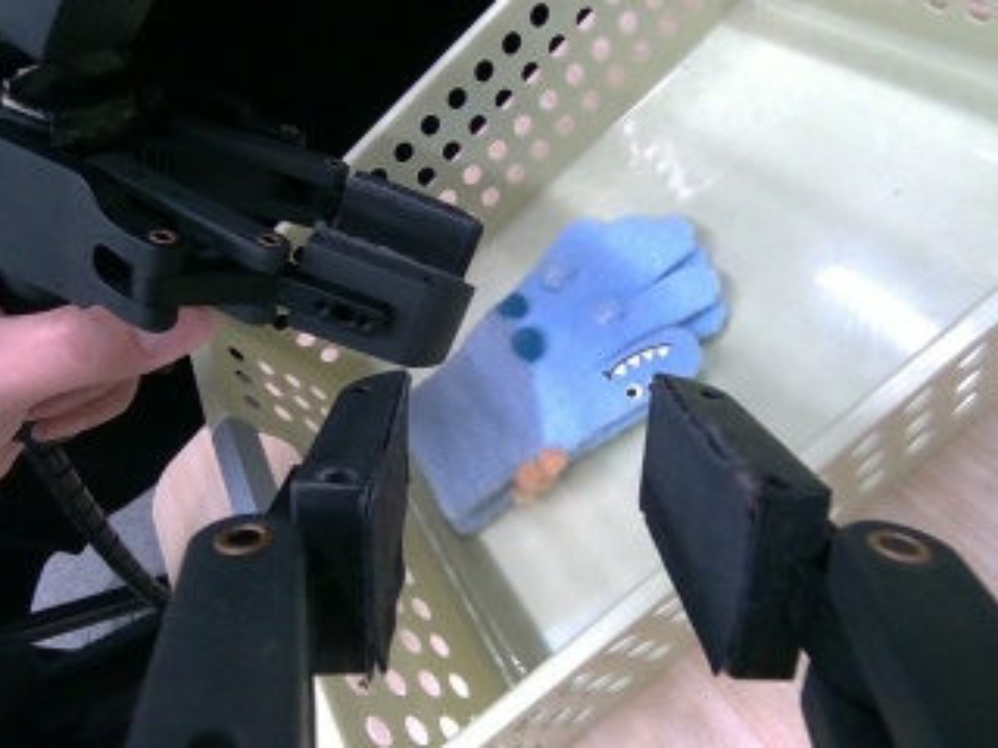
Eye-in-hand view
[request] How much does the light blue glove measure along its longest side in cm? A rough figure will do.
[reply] 13 cm
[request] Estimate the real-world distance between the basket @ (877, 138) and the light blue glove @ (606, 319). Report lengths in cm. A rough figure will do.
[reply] 12 cm
